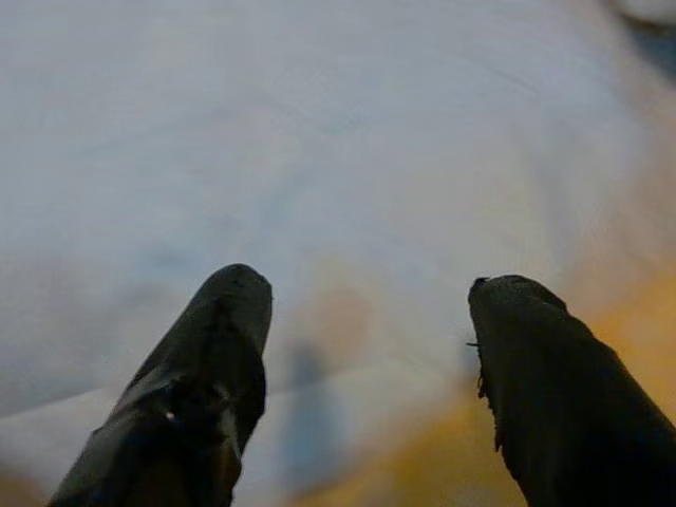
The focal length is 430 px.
In the actual world, the spot at <561, 163> is how far from the spot at <561, 203>? Reply in plain English.
Answer: Taking depth into account, the spot at <561, 163> and the spot at <561, 203> are 0.02 m apart.
In three-dimensional space, how far apart are the spot at <147, 108> and the spot at <267, 227>? Reply in plain English.
Answer: Measured point to point, the spot at <147, 108> and the spot at <267, 227> are 0.07 m apart.
What's the depth to the spot at <267, 227>? Reply in plain English.
Answer: The z-distance from the camera to the spot at <267, 227> is 0.15 m.
what depth is the spot at <561, 163> at
Reply in plain English.
Answer: The z-distance from the camera to the spot at <561, 163> is 0.17 m.
